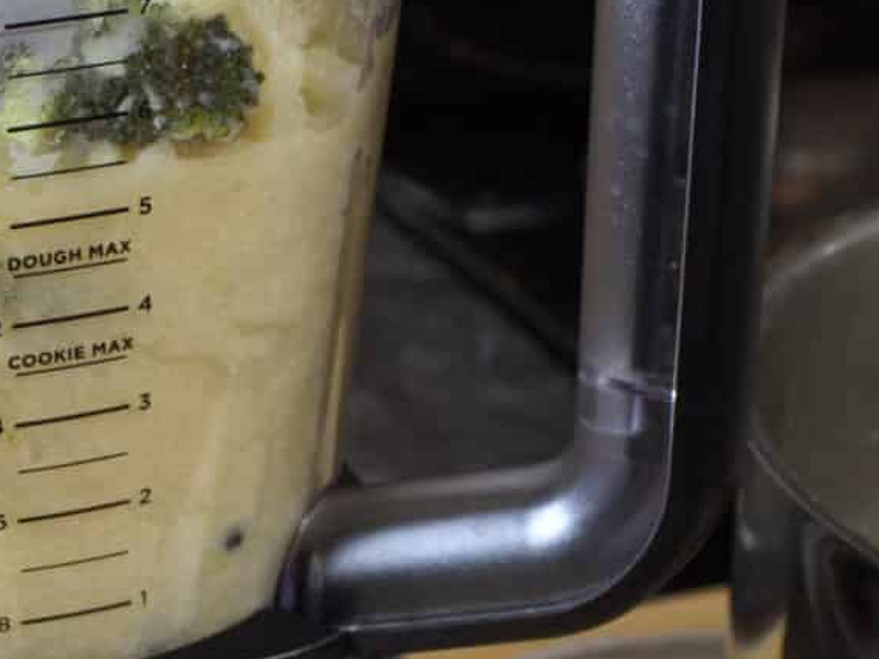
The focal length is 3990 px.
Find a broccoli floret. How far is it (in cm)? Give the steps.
Location: (166, 84)
Endpoints: (50, 118), (253, 62)
Apparent span = √((253 - 50)² + (118 - 62)²) = 211 px
True span ≈ 3.6 cm
Depth = focal length × true span / apparent span = 3990 × 3.6 / 211 = 68.1 cm
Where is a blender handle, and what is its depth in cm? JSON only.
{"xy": [663, 48], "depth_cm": 67.0}
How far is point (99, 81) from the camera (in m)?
0.667
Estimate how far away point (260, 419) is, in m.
0.717
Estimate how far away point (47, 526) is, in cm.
70.1
